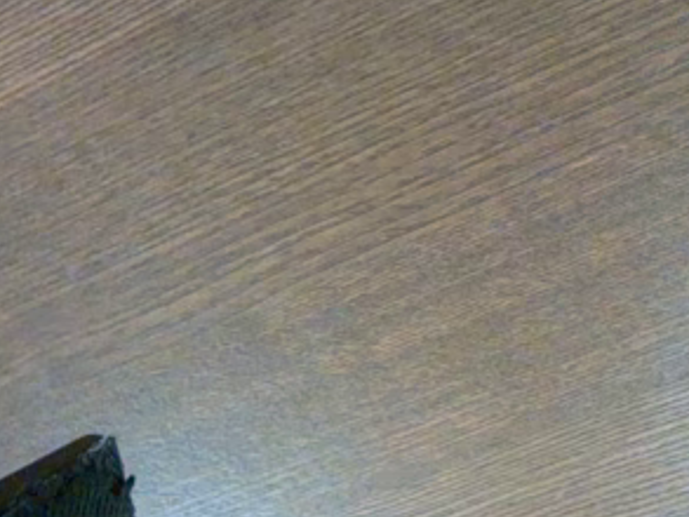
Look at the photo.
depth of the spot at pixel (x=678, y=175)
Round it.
About 9 inches
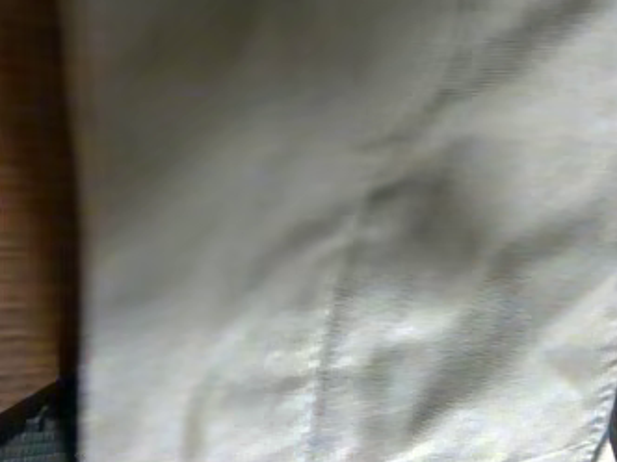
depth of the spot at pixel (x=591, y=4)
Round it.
About 4 inches
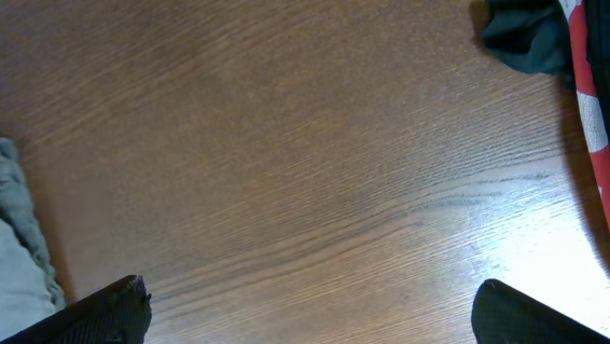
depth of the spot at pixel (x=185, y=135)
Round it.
About 11 inches
